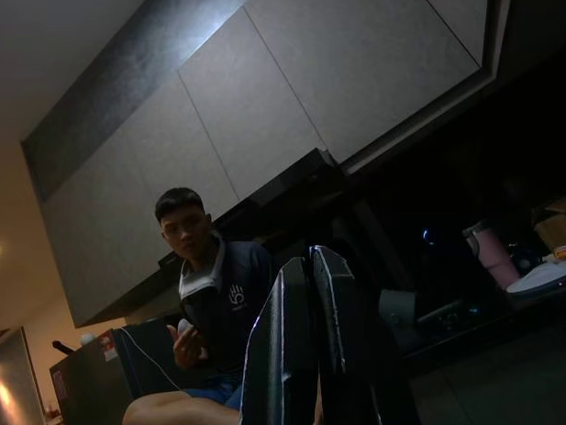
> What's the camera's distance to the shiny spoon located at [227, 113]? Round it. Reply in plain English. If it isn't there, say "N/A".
N/A
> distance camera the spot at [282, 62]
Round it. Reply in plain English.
The spot at [282, 62] sits about 140 centimetres away.
